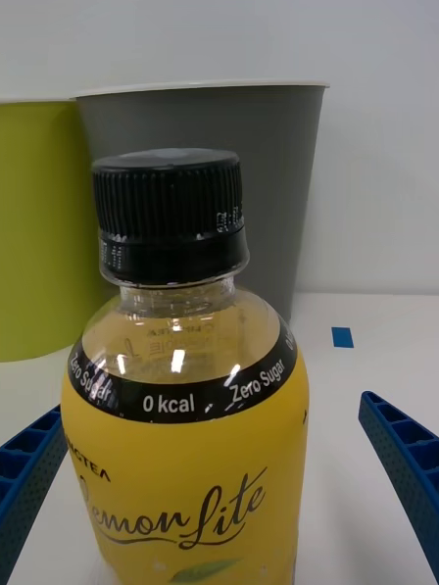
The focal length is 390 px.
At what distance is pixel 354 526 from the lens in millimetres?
212

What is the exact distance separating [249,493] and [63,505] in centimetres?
20.3

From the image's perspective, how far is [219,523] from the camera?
0.255ft

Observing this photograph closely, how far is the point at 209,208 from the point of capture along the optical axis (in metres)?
0.069

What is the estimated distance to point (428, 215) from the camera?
43.4 cm

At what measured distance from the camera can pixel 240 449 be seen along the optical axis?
0.073m

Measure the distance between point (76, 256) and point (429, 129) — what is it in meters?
0.378

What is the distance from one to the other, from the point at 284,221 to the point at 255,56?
201mm

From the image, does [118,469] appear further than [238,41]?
No

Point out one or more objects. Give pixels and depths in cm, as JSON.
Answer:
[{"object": "bottle", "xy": [186, 443], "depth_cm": 7.1}, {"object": "gray bin", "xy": [269, 168], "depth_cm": 26.7}]

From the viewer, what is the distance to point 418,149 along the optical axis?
405mm

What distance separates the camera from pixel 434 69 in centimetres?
37.1

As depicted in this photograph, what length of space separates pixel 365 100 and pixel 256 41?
12.4cm

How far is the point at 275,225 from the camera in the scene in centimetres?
29.6

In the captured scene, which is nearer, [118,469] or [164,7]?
[118,469]

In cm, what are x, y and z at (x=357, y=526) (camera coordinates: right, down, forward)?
(7.7, 13.1, 21.2)

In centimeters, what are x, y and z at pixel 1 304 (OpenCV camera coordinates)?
(-19.5, 1.1, 34.1)

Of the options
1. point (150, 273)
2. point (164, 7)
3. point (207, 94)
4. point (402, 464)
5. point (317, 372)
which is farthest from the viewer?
point (164, 7)
